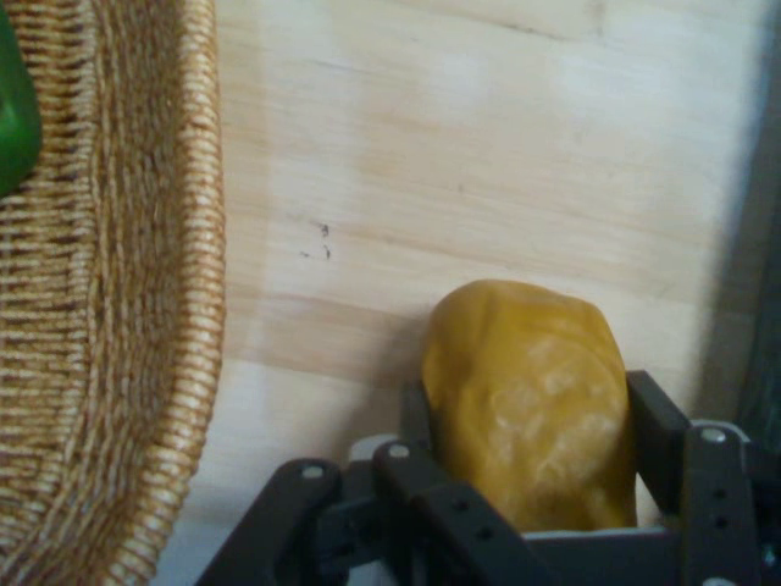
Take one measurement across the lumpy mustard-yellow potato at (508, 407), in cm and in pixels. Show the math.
Actual span: about 4.4 cm
Edges: (430, 414), (627, 397)
Span in the image = sqrt((627 - 430)^2 + (414 - 397)^2) = 198 px
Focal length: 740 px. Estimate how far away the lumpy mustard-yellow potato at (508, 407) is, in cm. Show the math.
Depth = focal length * actual span / span in the image = 740 * 4.4 / 198 = 16.4 cm
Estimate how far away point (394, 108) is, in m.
0.253
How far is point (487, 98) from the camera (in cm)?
25.7
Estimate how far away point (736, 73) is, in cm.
26.7
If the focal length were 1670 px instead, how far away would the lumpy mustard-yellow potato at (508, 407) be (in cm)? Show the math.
Depth = focal length * actual span / span in the image = 1670 * 4.4 / 198 = 37.1 cm
